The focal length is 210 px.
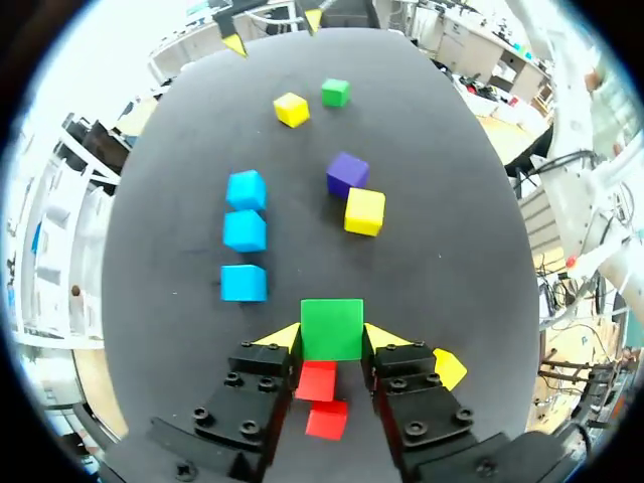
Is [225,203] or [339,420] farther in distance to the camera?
[225,203]

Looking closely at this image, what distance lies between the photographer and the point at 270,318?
0.185m

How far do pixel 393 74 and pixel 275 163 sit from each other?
284mm

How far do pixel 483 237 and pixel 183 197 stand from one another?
14.69 inches

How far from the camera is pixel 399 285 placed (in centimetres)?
19.0

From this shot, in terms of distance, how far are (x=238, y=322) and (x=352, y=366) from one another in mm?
117

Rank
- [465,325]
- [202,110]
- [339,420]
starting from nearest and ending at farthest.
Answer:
1. [339,420]
2. [465,325]
3. [202,110]

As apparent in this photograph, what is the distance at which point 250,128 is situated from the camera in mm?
247

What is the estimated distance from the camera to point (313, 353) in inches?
3.80

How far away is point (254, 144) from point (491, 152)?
1.130ft

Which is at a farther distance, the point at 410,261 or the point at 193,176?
the point at 193,176

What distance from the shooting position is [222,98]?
27.7cm

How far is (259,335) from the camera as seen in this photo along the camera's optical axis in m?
0.182

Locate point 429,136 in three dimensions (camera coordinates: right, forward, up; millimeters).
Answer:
(131, 236, 148)

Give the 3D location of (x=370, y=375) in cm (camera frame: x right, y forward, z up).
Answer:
(1.7, 8.0, -5.8)

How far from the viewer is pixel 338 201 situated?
213 mm

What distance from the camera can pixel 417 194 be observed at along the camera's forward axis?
21.3cm

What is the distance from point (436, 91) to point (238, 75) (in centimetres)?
38.4

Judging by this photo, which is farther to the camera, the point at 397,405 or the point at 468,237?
the point at 468,237

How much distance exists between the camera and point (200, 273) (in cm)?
19.8

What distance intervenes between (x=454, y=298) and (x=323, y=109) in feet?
0.942

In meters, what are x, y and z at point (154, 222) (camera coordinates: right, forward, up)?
(-0.246, 0.217, 0.032)

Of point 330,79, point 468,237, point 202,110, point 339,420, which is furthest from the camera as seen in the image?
point 202,110
